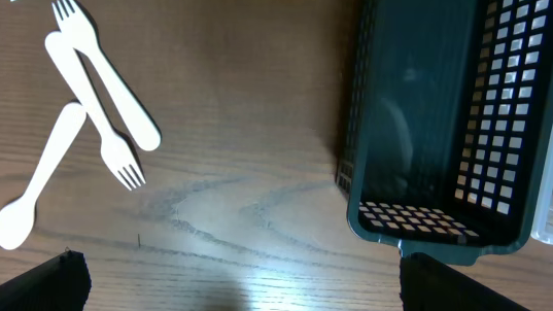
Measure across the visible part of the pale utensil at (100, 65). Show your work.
Actual span ≈ 16.0 cm
Edge pixels: (57, 0), (155, 147)
Span in the image = √((155 - 57)² + (147 - 0)²) = 177 px
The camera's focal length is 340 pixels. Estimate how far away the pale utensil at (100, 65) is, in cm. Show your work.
Depth = focal length × actual span / span in the image = 340 × 16.0 / 177 = 30.7 cm
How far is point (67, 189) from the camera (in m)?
0.32
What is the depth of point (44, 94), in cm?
31.0
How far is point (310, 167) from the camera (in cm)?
31.5
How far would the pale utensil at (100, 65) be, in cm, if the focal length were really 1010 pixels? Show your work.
Depth = focal length × actual span / span in the image = 1010 × 16.0 / 177 = 91.3 cm
